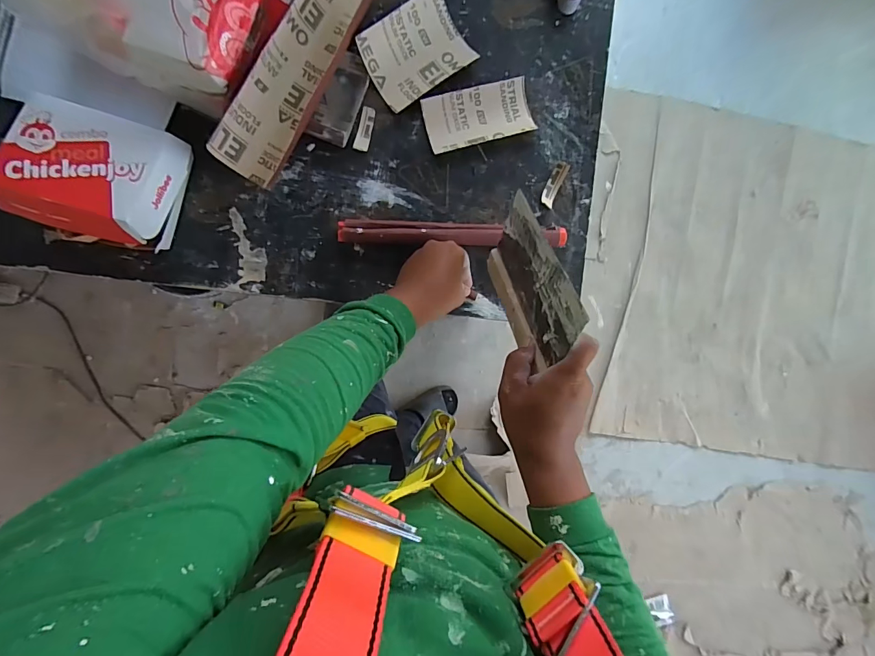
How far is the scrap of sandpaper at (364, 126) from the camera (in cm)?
56.8
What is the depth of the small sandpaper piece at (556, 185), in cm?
59.3
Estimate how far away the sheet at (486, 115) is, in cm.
58.1
